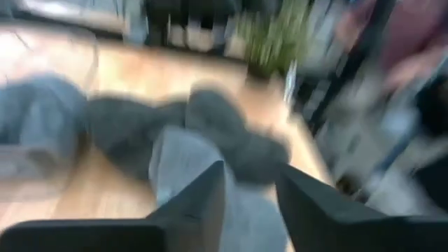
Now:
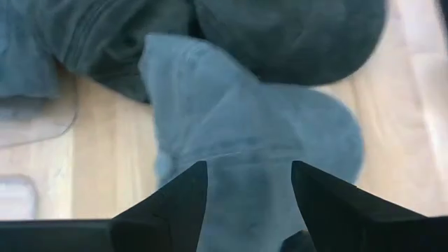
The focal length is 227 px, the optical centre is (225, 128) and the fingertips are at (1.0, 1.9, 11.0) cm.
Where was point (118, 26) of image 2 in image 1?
[141, 127]
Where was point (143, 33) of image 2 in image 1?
[154, 133]
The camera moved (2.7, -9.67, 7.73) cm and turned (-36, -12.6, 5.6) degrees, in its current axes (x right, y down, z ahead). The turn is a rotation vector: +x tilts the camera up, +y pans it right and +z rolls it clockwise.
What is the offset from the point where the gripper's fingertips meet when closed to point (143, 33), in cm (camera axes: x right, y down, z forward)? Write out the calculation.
Same point in image 1: (154, 133)
Lens distortion: small
Without the rotation = (154, 133) rotated by (36, 12.6, -5.6) degrees = (192, -20)
Shift in y = -20 - 33 = -53 px
Pixels from centre = -20 - 128 = -148 px
Depth = (focal length × move down - pixels from centre × move ahead) / shift = (227 × (-9.67) - (-148) × 7.73) / (-53) = (-2195.09 - (-1144.04)) / (-53) = -1051.05 / (-53) = 19.8 cm
Right of the camera = (x - centre x) × depth / focal length = (143 - 225) × 19.8 / 227 = -7.2 cm
Down from the camera = (y - centre y) × depth / focal length = (33 - 128) × 19.8 / 227 = -8.3 cm
From the fingertips = (right, down, depth) - fingertips = (-7.2, -8.3, 19.8) - (1.0, 1.9, 11.0) = (-8.2, -10.2, 8.8) cm
Between the fingers? no
